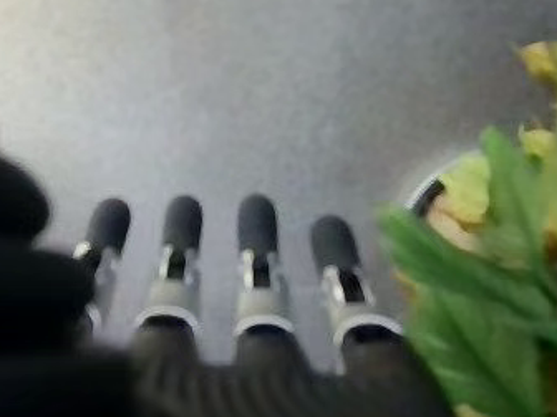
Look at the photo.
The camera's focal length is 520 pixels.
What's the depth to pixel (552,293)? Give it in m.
approximately 0.311 metres

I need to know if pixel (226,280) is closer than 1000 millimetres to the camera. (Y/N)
Y

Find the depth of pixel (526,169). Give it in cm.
approximately 35.8 centimetres

